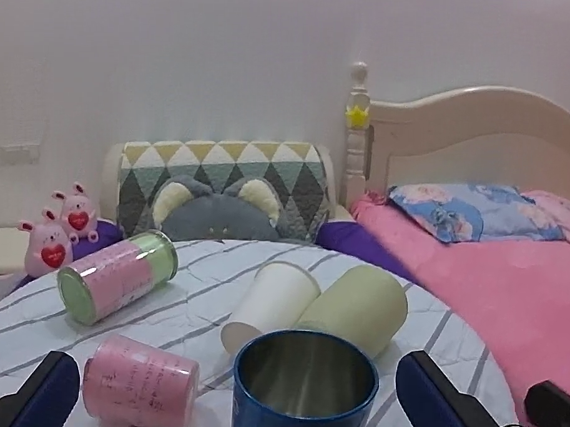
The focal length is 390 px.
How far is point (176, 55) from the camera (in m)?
1.195
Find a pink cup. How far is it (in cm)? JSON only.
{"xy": [141, 385], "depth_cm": 23.1}
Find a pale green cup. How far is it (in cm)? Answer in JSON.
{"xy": [359, 309], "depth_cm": 29.8}
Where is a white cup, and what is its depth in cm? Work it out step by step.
Location: (274, 303)
Edge pixels: (228, 354), (301, 268)
Size in the image = sqrt((301 - 228)**2 + (354 - 268)**2) = 113 px
True size ~ 10.3 cm
Depth = focal length * true size / size in the image = 390 * 10.3 / 113 = 35.5 cm
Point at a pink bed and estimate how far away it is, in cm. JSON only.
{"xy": [523, 294], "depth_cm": 70.7}
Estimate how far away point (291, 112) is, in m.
1.285
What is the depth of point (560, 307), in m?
0.641
